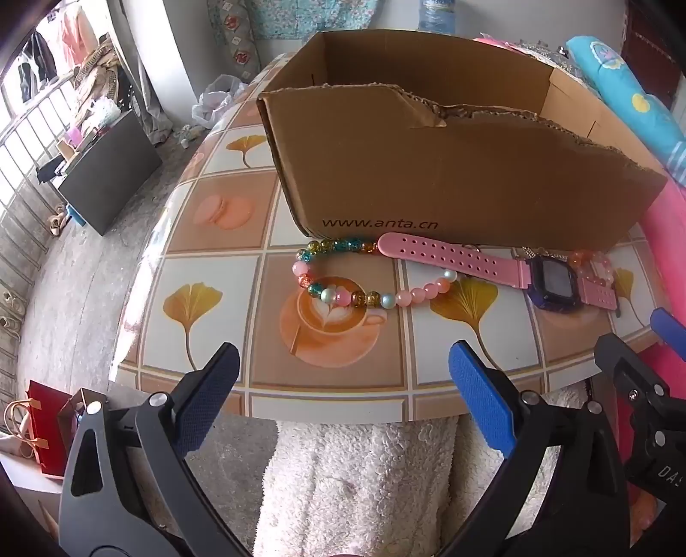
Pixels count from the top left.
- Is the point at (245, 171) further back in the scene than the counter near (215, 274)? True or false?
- true
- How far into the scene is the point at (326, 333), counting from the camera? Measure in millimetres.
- About 154 mm.
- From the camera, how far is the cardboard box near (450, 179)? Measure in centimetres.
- Somewhere near 11.7 cm.
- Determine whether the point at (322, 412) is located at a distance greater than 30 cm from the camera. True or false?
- false
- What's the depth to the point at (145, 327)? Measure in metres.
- Roughly 0.160 m.
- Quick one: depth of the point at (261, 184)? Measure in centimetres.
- It's about 22.3 cm away.
